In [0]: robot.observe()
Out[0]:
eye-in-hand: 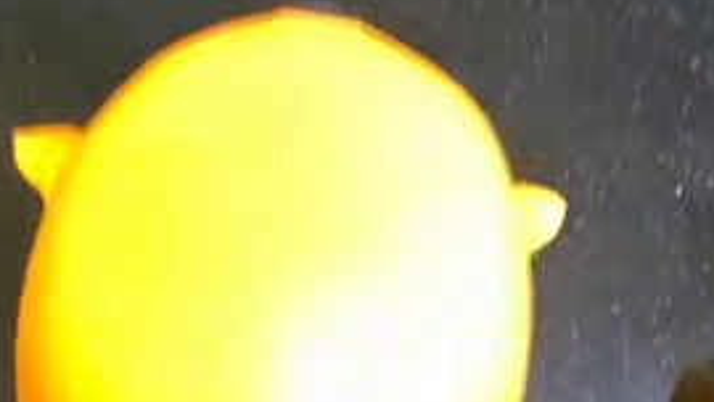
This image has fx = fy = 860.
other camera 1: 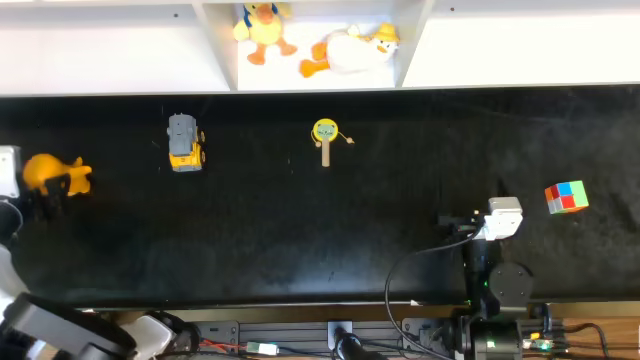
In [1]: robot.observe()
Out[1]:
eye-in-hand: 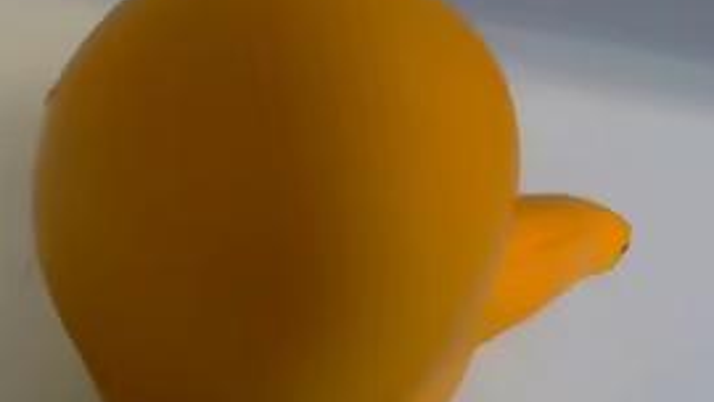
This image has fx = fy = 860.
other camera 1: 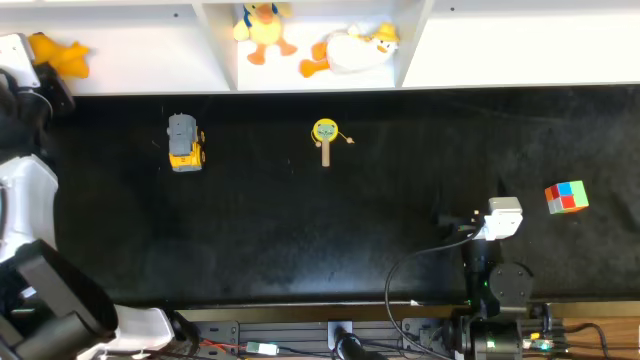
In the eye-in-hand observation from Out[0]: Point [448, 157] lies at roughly 0.092 m from the camera.
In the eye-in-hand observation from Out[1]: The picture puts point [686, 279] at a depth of 0.208 m.
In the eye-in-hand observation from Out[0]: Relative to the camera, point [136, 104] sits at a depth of 0.091 m.
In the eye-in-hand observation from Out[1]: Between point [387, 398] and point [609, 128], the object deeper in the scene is point [609, 128].
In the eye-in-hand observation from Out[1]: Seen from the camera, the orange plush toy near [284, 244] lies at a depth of 0.079 m.
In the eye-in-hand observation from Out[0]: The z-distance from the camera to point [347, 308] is 0.082 m.
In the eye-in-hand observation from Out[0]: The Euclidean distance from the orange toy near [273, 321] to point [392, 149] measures 0.022 m.
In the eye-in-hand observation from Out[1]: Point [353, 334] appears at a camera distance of 0.081 m.
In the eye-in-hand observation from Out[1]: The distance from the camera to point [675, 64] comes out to 0.240 m.
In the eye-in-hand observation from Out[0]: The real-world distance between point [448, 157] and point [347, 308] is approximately 0.020 m.
